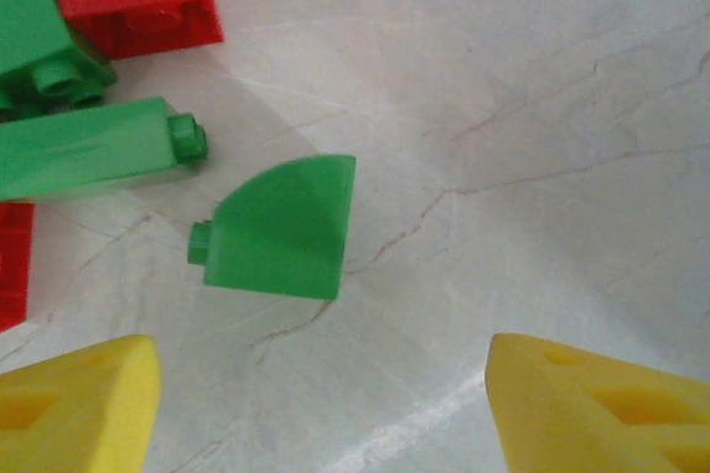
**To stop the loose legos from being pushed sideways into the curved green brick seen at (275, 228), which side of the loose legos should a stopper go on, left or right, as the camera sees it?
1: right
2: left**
1

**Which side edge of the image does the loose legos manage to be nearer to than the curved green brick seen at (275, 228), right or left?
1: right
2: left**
2

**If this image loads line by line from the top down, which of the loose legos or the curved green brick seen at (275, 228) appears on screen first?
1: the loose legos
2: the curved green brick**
1

